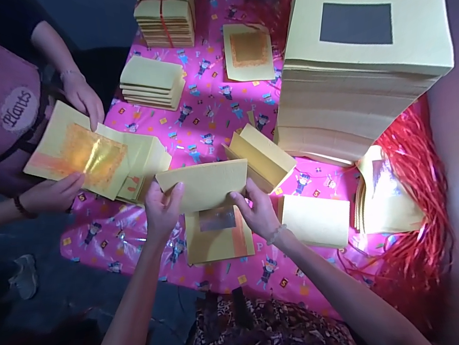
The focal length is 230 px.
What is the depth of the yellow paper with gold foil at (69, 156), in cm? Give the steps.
Opposite edges: (42, 135), (126, 176)
Physical span ≈ 21.0 cm
Span in the image = √((126 - 42)² + (176 - 135)²) = 93 px
Depth = focal length · physical span / span in the image = 230 · 21.0 / 93 = 51.9 cm
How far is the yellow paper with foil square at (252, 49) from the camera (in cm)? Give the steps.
Opposite edges: (248, 24), (248, 81)
Physical span ≈ 19.6 cm
Span in the image = 81 - 24 = 57 px
Depth = focal length · physical span / span in the image = 230 · 19.6 / 57 = 79.1 cm
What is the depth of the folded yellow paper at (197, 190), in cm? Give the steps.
Opposite edges: (156, 180), (247, 163)
Physical span ≈ 18.5 cm
Span in the image = √((247 - 156)² + (180 - 163)²) = 93 px
Depth = focal length · physical span / span in the image = 230 · 18.5 / 93 = 45.8 cm
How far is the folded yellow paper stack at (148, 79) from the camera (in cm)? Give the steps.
Opposite edges: (120, 76), (183, 89)
Physical span ≈ 20.7 cm
Span in the image = √((183 - 120)² + (89 - 76)²) = 64 px
Depth = focal length · physical span / span in the image = 230 · 20.7 / 64 = 74.4 cm
